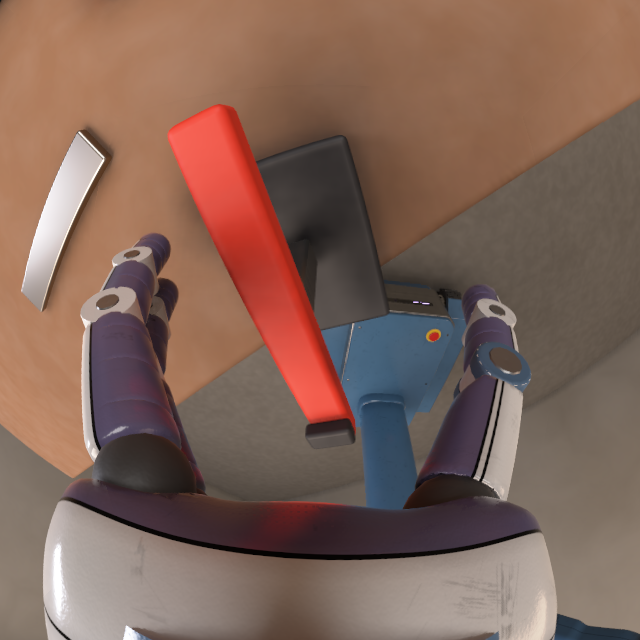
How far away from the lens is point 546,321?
3.775 feet

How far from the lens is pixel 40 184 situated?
0.406 ft

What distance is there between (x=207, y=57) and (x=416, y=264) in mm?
1010

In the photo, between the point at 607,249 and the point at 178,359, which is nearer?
the point at 178,359

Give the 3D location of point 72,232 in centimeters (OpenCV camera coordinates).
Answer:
(-16.3, -5.8, 14.4)

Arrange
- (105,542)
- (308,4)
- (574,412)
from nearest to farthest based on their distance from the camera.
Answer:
(105,542) < (308,4) < (574,412)

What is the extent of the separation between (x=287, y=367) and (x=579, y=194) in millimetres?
1335

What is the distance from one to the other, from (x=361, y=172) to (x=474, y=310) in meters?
0.083

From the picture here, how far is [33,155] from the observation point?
0.364ft

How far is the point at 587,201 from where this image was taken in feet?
2.616

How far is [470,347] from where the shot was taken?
3.72 inches

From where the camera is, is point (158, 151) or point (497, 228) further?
point (497, 228)

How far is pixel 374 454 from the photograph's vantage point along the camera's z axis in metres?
0.832

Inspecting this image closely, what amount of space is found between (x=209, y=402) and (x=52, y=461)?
1.086m

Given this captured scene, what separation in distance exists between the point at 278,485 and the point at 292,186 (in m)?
2.496

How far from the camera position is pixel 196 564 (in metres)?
0.022

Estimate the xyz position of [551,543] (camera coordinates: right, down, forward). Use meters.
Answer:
(1.189, 1.148, 0.898)

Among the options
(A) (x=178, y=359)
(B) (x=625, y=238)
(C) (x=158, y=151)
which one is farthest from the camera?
(B) (x=625, y=238)

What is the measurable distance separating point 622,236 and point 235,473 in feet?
9.465

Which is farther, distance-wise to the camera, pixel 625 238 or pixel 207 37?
pixel 625 238

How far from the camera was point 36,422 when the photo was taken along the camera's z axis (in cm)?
32.6

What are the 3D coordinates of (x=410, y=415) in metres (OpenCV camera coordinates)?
(0.355, 0.375, 1.101)

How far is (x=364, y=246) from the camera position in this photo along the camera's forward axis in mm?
142
